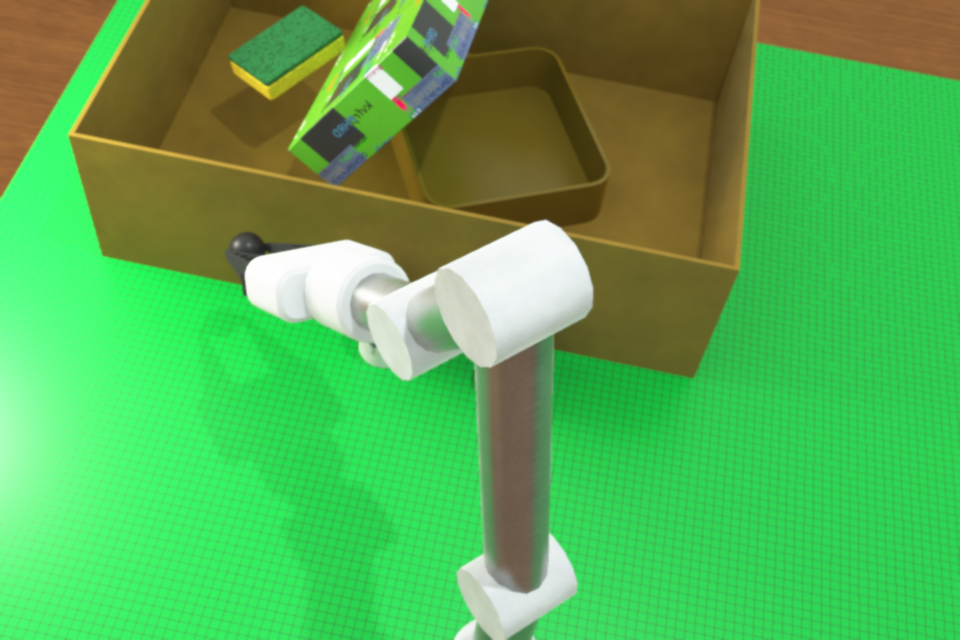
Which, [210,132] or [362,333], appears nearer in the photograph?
[362,333]

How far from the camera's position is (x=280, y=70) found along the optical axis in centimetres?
117.0

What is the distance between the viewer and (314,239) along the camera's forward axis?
107.8 centimetres

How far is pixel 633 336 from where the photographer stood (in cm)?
110.2

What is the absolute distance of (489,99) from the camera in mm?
1335

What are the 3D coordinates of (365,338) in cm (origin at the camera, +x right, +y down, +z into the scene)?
(-8.3, 1.3, 83.9)

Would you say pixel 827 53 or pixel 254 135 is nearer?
pixel 254 135

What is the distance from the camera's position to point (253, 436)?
1059mm

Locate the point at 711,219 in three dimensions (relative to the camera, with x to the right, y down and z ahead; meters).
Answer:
(0.242, -0.105, 1.215)

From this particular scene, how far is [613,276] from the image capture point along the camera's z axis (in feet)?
3.406

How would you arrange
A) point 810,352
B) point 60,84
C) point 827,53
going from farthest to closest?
point 827,53
point 60,84
point 810,352

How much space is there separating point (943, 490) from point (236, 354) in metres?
0.677

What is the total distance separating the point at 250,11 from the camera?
1394mm

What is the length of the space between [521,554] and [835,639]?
0.394m

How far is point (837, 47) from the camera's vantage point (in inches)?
99.31

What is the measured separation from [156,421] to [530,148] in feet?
1.667

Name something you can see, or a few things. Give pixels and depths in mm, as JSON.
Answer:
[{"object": "sponge", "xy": [287, 52], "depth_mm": 1185}]

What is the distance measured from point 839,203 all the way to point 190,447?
74.5cm
